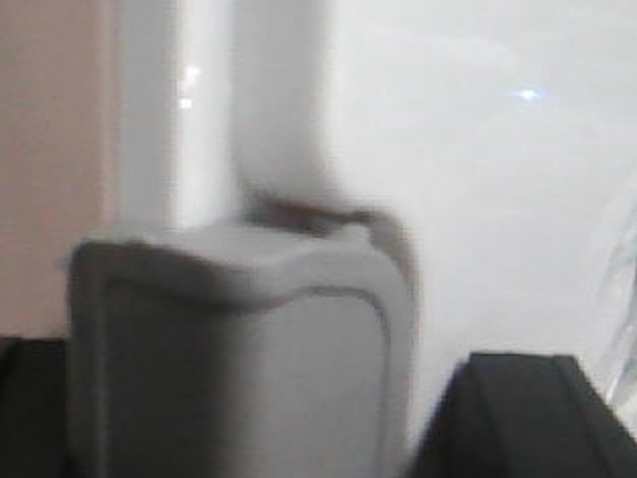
### Which one is more in the foreground, the glossy white lid @ <499, 60> or the grey latch @ <233, 468>? Reply in plain English.
That's the grey latch.

### How far would I have to move to get from the glossy white lid @ <499, 60> to the grey latch @ <233, 468> in a straight line in metres? Reply in plain English.
Somewhere around 0.058 metres.

### Does point <546, 200> sit beyond the 0.07 metres mark from the camera? Write 1 for yes and 0 for no.
1

### what depth is point <469, 458> at
I need it in metres. Reply in plain English.
Point <469, 458> sits about 0.105 metres away.

### How far does the camera sit from point <9, 96> in metres? Reply in plain English.
The depth is 0.103 metres.

### how about point <143, 265>, is it farther than 0.16 metres from the camera
Write 1 for yes and 0 for no.
0

